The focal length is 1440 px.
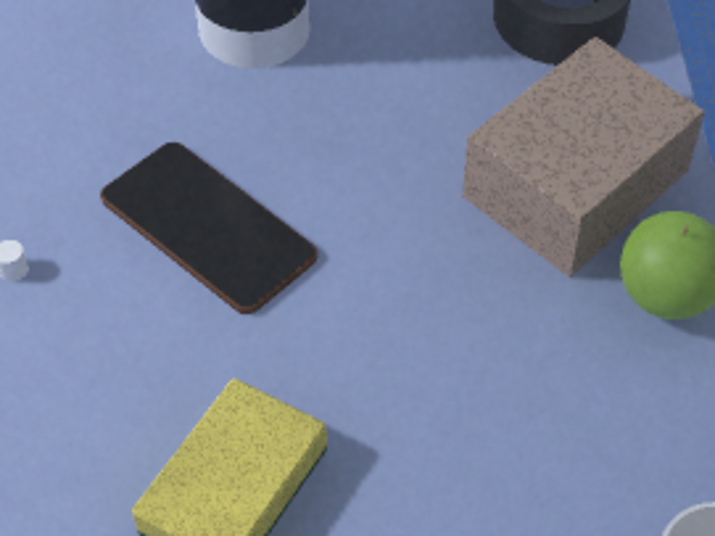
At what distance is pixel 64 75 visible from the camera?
1.16m

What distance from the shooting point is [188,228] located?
106.6cm

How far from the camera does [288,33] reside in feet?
3.78

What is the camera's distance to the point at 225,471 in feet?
3.03

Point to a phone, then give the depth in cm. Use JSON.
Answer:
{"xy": [209, 228], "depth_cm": 106.6}

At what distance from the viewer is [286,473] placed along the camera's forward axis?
36.33 inches

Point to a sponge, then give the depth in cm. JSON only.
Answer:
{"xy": [230, 479], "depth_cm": 92.1}

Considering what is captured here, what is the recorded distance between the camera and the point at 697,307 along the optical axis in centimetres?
98.7

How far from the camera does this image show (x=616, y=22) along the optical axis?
1.15 metres
